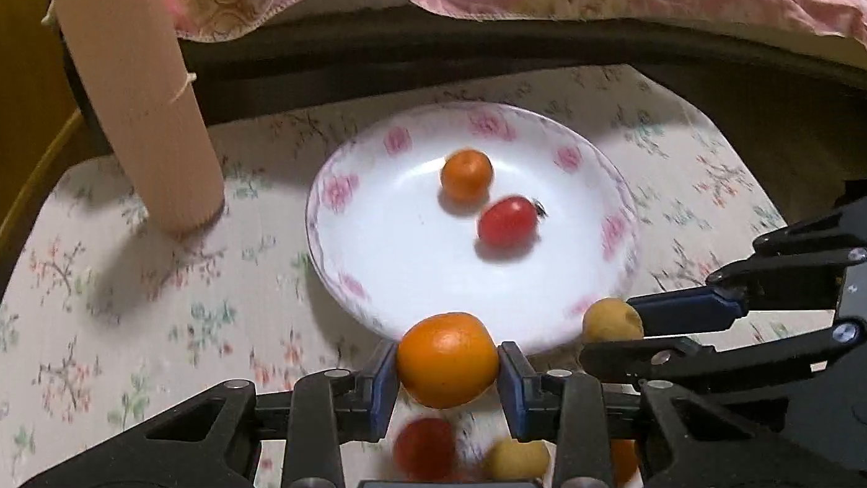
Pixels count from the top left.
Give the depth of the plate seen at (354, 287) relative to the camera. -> Approximately 22.5 cm.
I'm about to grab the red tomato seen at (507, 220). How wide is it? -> About 3.4 cm, judging by the image.
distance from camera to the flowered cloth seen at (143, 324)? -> Close to 22.5 cm.
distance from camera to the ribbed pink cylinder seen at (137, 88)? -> The ribbed pink cylinder seen at (137, 88) sits about 18.6 cm away.
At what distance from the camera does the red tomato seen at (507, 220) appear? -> That's 24.9 cm.
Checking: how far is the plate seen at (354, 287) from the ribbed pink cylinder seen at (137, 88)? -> Around 15.5 cm.
